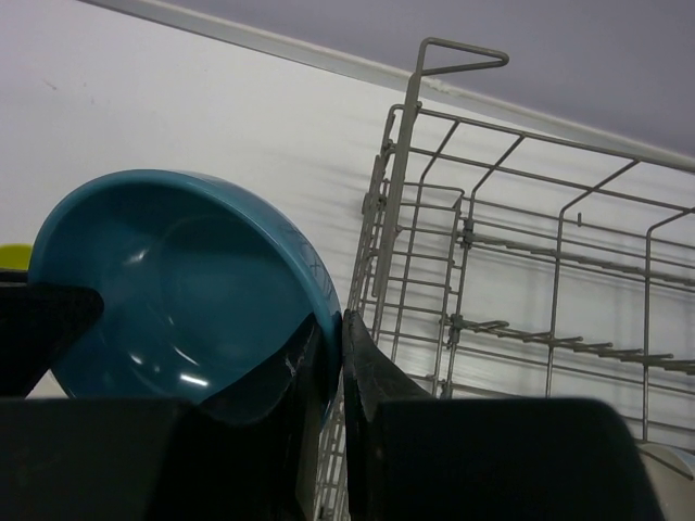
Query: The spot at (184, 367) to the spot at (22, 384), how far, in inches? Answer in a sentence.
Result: The segment joining the spot at (184, 367) and the spot at (22, 384) has a length of 2.3 inches.
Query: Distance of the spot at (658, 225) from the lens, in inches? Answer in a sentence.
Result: Seen from the camera, the spot at (658, 225) lies at a depth of 19.6 inches.
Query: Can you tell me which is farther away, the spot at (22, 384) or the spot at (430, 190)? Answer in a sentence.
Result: Out of the spot at (22, 384) and the spot at (430, 190), the one further from the camera is the spot at (430, 190).
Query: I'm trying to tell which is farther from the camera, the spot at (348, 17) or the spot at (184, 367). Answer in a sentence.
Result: Of the spot at (348, 17) and the spot at (184, 367), the more remote from the camera is the spot at (348, 17).
